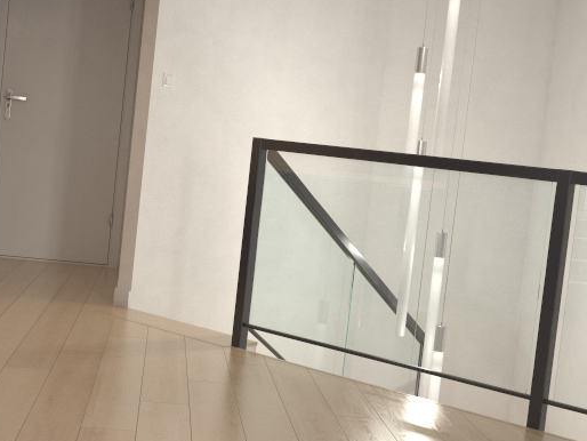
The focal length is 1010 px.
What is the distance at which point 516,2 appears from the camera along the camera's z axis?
732 cm

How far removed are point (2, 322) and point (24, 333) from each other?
23 centimetres

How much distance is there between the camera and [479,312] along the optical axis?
4.08 meters

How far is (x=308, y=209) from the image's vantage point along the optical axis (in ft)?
15.1

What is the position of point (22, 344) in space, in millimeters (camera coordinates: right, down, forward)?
(-1178, 538, 4404)

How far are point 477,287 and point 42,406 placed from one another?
1749 millimetres

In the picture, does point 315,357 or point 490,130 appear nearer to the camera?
point 315,357

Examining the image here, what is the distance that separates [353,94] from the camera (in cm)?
698

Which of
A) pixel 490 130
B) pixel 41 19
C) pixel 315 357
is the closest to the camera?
pixel 315 357

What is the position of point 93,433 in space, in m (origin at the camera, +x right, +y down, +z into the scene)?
(-0.64, 0.68, 3.24)

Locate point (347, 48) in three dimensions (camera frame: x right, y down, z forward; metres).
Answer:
(0.37, -1.17, 6.85)

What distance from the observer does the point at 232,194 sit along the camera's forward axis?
612 cm

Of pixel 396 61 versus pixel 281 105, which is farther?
pixel 396 61

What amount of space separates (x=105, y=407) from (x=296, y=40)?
3.44 metres

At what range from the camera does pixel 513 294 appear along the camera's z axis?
3987 mm

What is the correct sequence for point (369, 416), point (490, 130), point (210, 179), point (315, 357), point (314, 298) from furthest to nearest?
point (490, 130) > point (210, 179) > point (315, 357) > point (314, 298) > point (369, 416)

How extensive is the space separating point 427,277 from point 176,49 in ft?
7.14

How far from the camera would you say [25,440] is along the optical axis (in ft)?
10.2

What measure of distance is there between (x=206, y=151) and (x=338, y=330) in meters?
1.80

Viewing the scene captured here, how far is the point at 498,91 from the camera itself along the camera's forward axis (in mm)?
7355

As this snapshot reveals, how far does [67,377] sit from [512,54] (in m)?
4.59

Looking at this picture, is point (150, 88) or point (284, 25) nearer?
point (150, 88)

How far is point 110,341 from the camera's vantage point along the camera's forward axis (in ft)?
15.3
